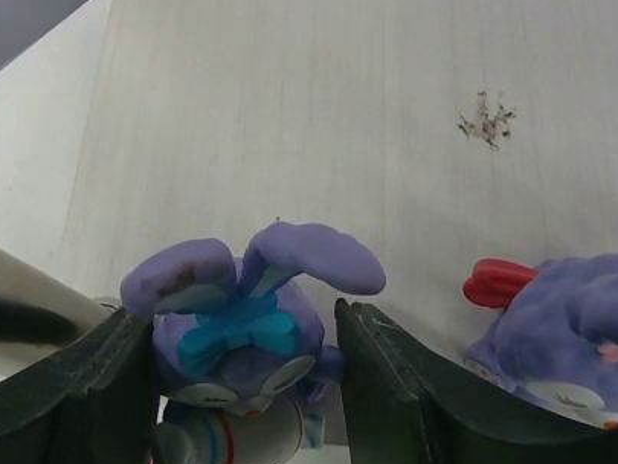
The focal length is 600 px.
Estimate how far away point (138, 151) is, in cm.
19.6
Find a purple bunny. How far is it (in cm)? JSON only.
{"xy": [598, 338], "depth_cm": 7.1}
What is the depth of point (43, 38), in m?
0.32
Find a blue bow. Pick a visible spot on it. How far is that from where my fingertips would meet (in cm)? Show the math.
Where the fingertips would meet: at (243, 289), depth ≈ 14.9 cm
Blue bow: at (246, 322), depth ≈ 11.1 cm
Ahead = object depth - fingertip depth = 11.1 - 14.9 = -3.8 cm
Right of the fingertips ≈ 0.1 cm
Down from the fingertips ≈ 0.1 cm
Distance = √(ahead² + right² + down²) = √((-3.8)² + 0.1² + 0.1²) = 3.8 cm
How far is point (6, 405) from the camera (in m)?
0.08
